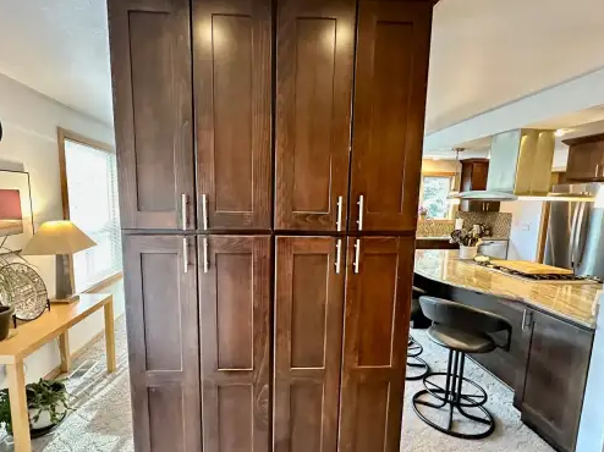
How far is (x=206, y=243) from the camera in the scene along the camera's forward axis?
148 cm

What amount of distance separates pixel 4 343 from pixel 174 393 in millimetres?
1162

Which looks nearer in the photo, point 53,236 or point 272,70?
point 272,70

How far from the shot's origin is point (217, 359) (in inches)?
60.7

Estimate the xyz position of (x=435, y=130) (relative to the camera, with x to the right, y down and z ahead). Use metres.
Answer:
(1.64, -1.18, 4.58)

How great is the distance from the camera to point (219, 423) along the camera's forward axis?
1.58 meters

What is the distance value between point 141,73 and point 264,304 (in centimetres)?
108

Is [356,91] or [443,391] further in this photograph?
[443,391]

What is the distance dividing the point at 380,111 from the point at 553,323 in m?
1.89

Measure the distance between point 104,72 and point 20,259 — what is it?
148 cm

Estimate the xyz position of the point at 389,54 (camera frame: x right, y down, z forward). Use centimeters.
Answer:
(36, -71, 154)

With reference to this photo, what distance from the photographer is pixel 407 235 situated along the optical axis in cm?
161

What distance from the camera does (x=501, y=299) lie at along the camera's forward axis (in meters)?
2.85

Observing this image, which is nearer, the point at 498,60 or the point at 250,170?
the point at 250,170

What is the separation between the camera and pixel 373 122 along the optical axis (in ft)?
5.09

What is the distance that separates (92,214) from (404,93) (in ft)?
11.2

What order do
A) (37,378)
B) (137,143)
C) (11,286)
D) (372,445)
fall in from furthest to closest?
(37,378)
(11,286)
(372,445)
(137,143)

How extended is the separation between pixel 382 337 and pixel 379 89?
1.10 metres

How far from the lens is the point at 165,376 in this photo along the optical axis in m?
1.52

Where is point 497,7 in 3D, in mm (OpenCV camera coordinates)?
(820, -921, 1613)

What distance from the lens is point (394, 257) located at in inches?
63.5

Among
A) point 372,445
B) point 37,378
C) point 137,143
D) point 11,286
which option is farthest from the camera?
point 37,378

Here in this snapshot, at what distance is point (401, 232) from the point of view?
63.2 inches
